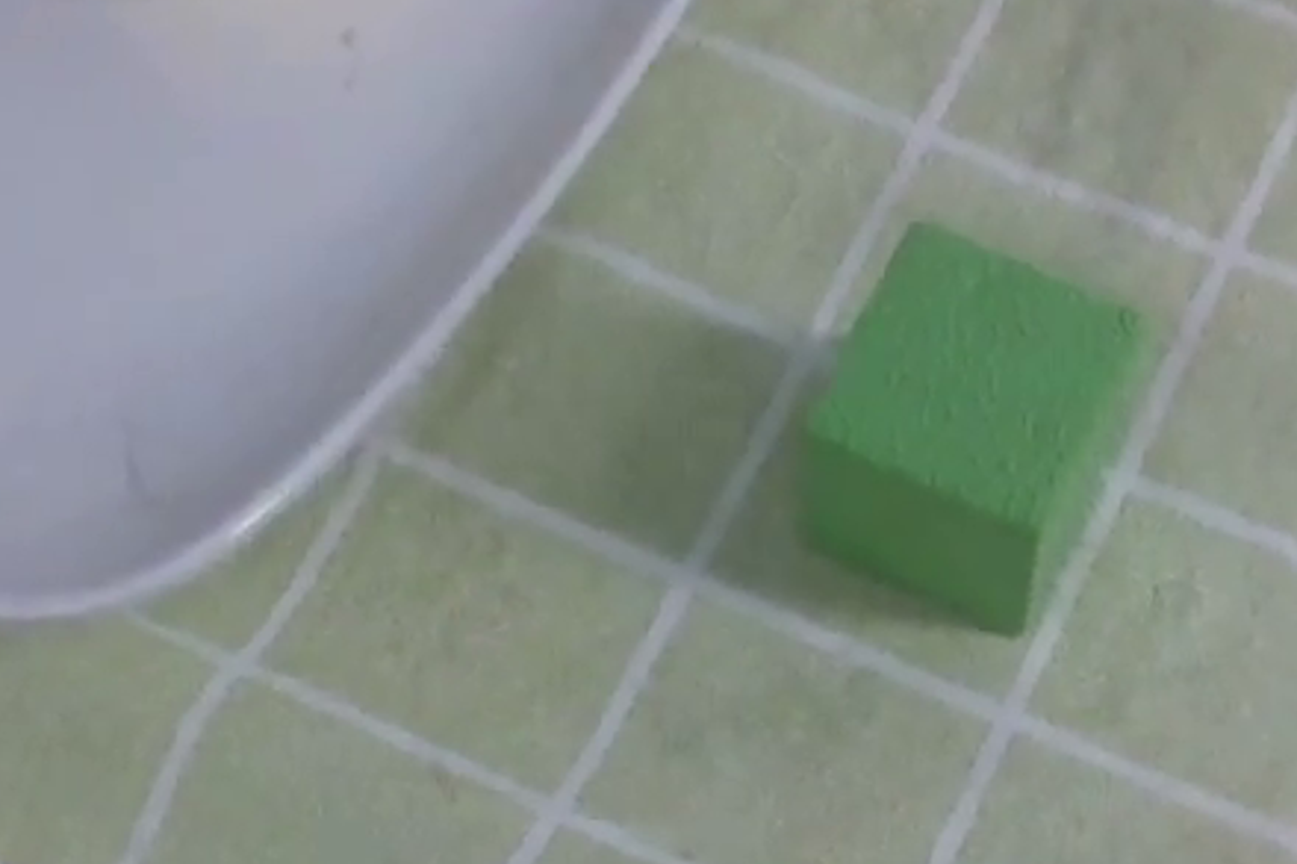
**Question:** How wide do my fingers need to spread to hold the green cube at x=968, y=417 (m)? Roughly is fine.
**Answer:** 0.04 meters

